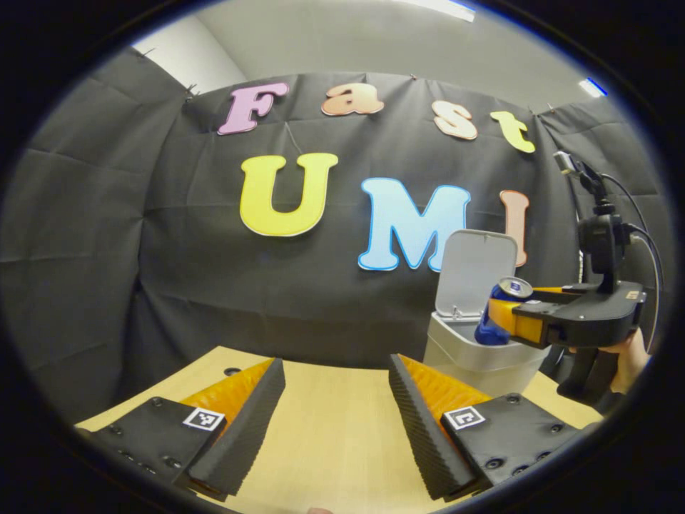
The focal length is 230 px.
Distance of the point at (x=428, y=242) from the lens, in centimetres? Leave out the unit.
65.2
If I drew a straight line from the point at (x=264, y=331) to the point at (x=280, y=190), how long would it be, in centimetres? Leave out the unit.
53.7
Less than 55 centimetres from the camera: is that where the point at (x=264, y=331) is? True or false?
False
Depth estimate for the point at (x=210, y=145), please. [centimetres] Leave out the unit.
69.5
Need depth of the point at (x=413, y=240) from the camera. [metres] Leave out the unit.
0.654
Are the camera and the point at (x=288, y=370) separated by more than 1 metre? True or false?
False
